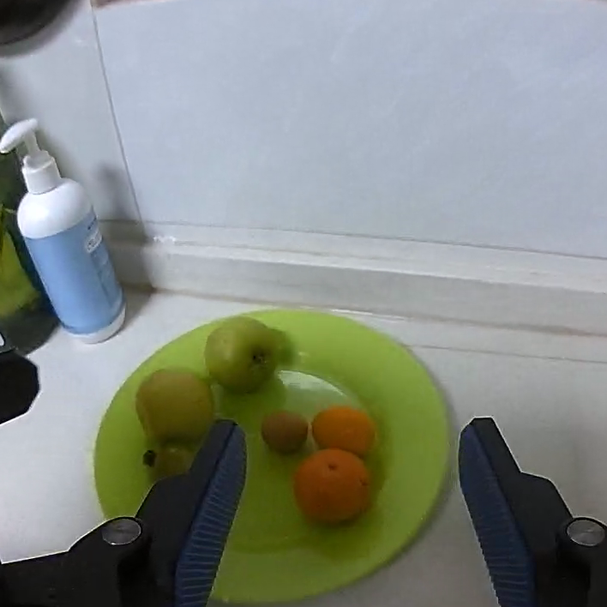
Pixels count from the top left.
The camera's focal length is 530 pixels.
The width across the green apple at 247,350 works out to 2.0 inches.
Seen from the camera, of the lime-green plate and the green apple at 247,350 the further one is the green apple.
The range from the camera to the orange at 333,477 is 10.3 inches.
